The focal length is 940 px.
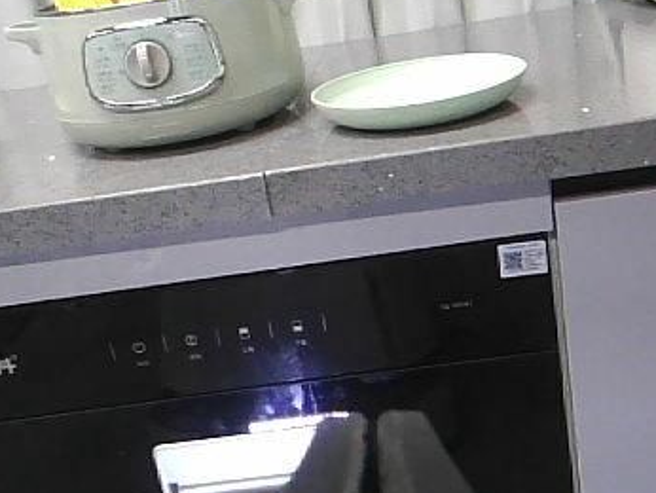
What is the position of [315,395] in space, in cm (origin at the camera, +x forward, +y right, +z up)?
(84.9, -1.1, -13.4)

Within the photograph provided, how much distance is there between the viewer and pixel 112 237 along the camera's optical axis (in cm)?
78.7

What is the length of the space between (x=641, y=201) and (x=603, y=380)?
168 millimetres

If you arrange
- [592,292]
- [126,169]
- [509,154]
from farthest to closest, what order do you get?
[126,169] > [592,292] > [509,154]

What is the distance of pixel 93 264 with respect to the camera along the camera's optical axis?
2.662ft

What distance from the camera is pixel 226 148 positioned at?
856 millimetres

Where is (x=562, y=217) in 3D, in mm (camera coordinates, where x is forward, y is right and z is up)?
(767, 192, 24)

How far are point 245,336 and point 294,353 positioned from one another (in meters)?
0.05

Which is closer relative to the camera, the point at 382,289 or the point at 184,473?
the point at 382,289

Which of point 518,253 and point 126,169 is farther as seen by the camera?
point 126,169

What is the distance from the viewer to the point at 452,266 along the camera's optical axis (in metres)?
0.79

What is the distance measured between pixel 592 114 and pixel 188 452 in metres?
0.47

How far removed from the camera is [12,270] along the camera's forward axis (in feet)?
2.69

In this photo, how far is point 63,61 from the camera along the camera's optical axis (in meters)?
0.86

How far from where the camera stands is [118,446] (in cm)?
88.2

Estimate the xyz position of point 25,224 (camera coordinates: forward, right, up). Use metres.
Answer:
(0.789, -0.247, 0.018)

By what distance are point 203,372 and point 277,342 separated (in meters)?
0.07

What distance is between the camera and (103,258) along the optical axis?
0.81m

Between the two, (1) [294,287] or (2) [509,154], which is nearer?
(2) [509,154]

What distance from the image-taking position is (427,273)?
0.80 m

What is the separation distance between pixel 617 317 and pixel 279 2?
16.56 inches

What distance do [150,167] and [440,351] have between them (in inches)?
11.86

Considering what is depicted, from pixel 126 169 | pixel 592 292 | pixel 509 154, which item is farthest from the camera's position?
pixel 126 169
